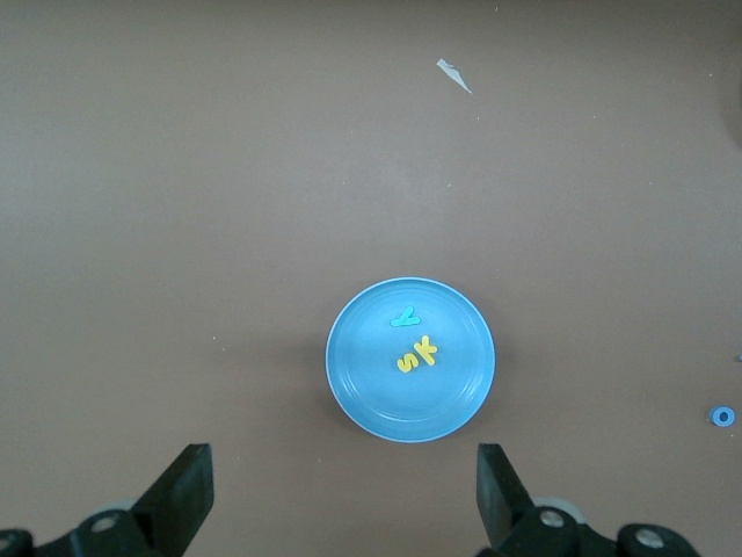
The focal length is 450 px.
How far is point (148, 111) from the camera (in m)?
0.537
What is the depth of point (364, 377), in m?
0.547
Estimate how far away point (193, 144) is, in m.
0.539
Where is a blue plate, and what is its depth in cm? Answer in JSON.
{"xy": [410, 347], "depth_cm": 54.3}
